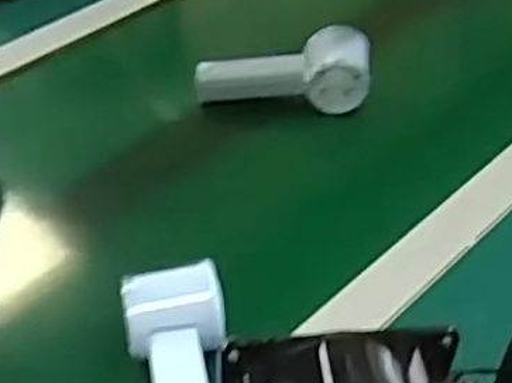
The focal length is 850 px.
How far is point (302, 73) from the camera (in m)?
0.739
